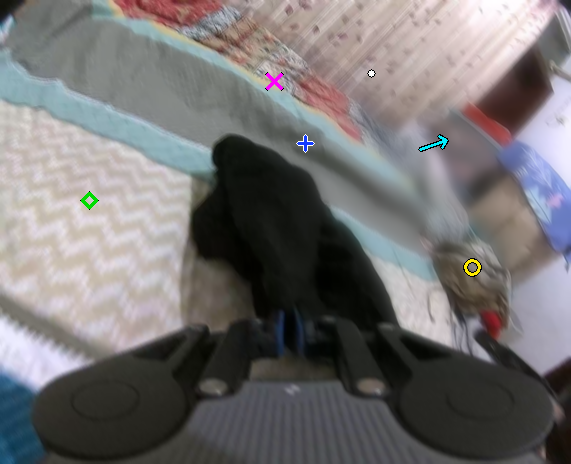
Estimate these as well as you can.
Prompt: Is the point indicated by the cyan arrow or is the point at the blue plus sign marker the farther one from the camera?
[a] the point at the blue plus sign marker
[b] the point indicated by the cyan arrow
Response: b

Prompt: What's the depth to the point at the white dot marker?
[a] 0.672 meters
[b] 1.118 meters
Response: b

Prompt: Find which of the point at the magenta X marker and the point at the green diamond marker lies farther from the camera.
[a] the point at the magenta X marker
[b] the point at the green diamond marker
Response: a

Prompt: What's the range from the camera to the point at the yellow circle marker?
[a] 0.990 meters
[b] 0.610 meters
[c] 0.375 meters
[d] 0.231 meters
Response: b

